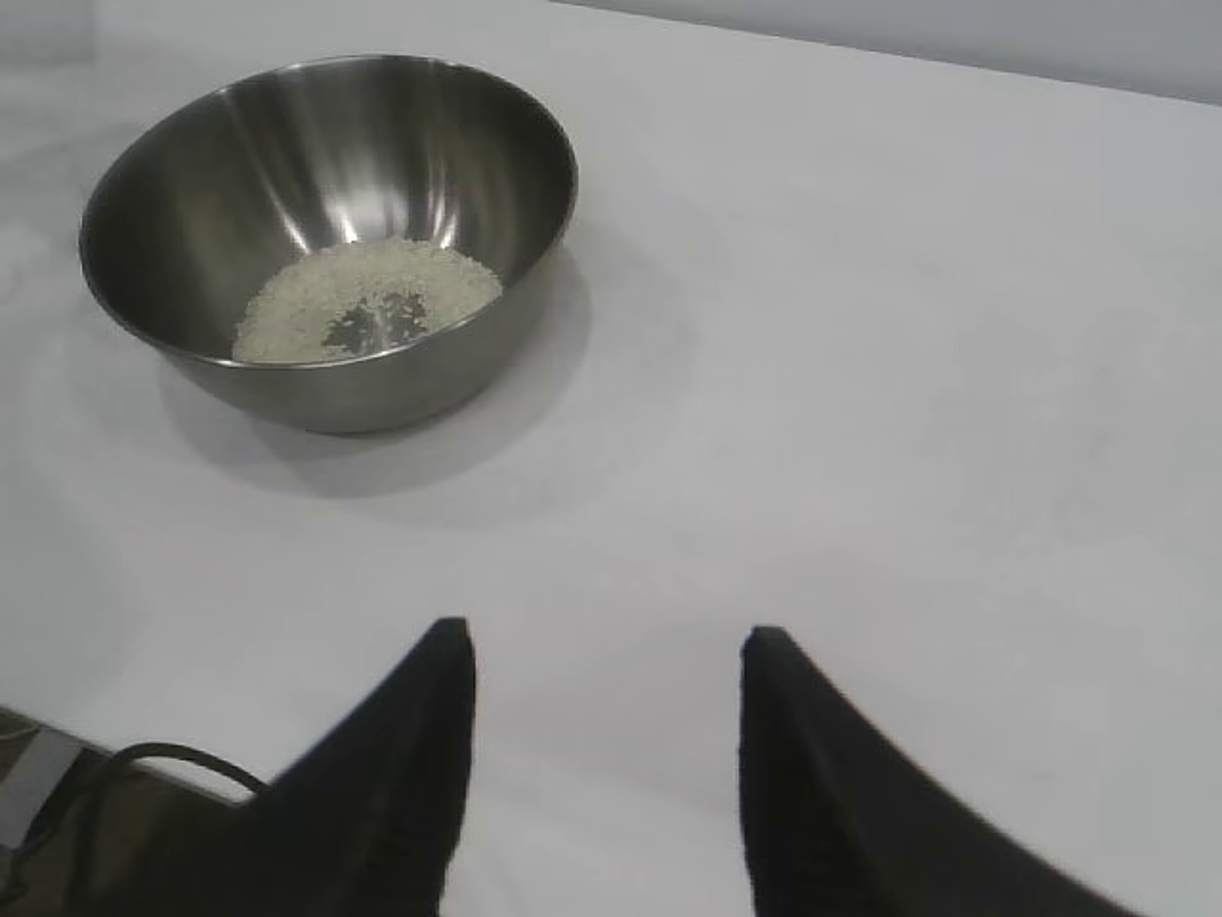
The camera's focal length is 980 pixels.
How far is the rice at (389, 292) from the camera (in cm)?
35.7
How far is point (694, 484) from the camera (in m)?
0.32
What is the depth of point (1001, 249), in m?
0.39
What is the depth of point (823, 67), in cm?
47.5
